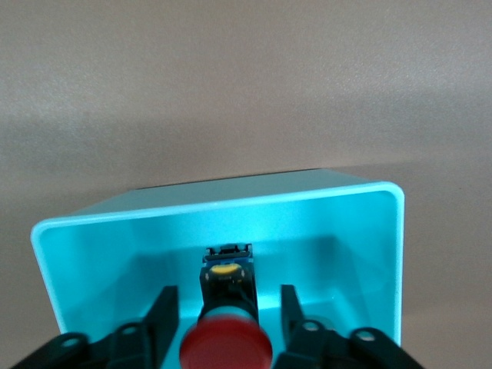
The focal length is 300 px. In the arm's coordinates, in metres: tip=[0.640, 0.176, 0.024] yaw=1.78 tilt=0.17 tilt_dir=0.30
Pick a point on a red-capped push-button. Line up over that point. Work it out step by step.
Red-capped push-button: at (226, 338)
Going straight down, the gripper lands at: (231, 271)
Gap right in the image ≈ 0.002 m
Gap up in the image ≈ 0.019 m, after correcting for the viewing angle (in raw pixels, the point is below the landing spot)
Image right, in the arm's axes = (cos(yaw), sin(yaw)) = (cos(1.78), sin(1.78)) = (-0.208, 0.978)
Image up, in the arm's axes = (-sin(yaw), cos(yaw)) = (-0.978, -0.208)
Move = gap right × image right + gap up × image up = 0.002 × (-0.208, 0.978) + 0.019 × (-0.978, -0.208) = (-0.019, -0.002) m
Target = tip + move = (0.640, 0.176) + (-0.019, -0.002) = (0.621, 0.174) m
Length of the move = √((-0.019)² + (-0.002)²) = 0.019 m
Lined up already (within 0.02 m)? 0.019 < 0.02, so yes
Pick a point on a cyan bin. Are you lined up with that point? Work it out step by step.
Cyan bin: at (369, 239)
Going straight down, the gripper lands at: (231, 271)
Gap right in the image ≈ 0.068 m
Gap up in the image ≈ 0.042 m
Image right, in the arm's axes = (cos(yaw), sin(yaw)) = (cos(1.78), sin(1.78)) = (-0.208, 0.978)
Image up, in the arm's axes = (-sin(yaw), cos(yaw)) = (-0.978, -0.208)
Move = gap right × image right + gap up × image up = 0.068 × (-0.208, 0.978) + 0.042 × (-0.978, -0.208) = (-0.055, 0.058) m
Target = tip + move = (0.640, 0.176) + (-0.055, 0.058) = (0.585, 0.234) m
Length of the move = √((-0.055)² + 0.058²) = 0.080 m
Lined up (within 0.02 m)? 0.080 ≥ 0.02, so no
